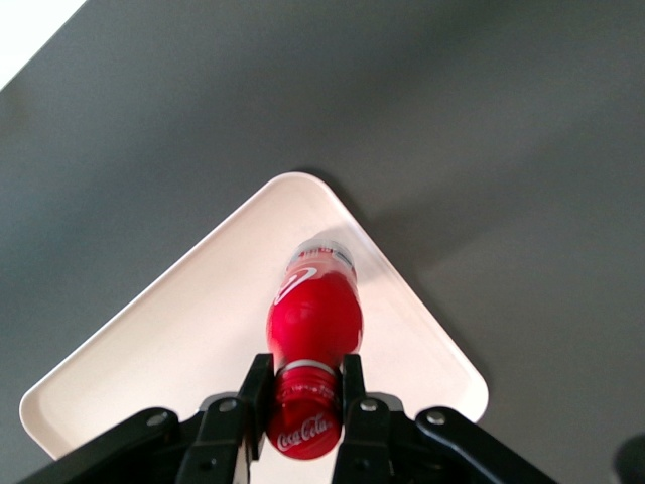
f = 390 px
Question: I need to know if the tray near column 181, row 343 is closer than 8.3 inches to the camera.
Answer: no

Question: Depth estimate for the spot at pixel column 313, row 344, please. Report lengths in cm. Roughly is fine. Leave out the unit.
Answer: 16

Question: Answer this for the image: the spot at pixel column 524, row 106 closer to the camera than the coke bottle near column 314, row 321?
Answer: no

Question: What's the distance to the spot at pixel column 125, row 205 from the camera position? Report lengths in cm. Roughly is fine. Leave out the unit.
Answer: 32

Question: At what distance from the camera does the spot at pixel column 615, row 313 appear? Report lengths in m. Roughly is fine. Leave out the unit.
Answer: 0.31

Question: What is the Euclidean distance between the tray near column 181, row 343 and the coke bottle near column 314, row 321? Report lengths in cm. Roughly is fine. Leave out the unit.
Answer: 21

